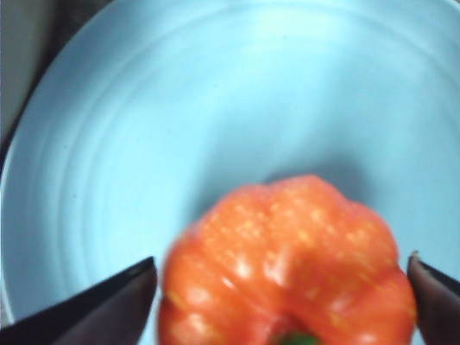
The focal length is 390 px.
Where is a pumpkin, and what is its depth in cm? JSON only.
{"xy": [290, 245], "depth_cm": 10.7}
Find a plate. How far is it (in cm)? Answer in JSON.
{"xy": [258, 90], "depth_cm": 16.4}
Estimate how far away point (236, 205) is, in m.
0.114
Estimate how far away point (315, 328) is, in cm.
10.4
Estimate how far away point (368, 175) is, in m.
0.162
